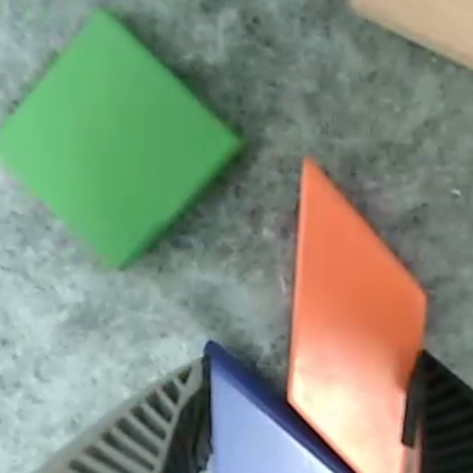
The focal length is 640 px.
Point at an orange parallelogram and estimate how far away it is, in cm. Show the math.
Pixel: (354, 337)
Opposite edges: (291, 331), (423, 340)
Span in the image = sqrt((423 - 291)^2 + (340 - 331)^2) = 132 px
Physical span: about 2.5 cm
Depth = focal length * physical span / span in the image = 640 * 2.5 / 132 = 12.1 cm
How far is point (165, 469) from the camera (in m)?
0.09
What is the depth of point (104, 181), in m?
0.12
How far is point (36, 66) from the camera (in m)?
0.13
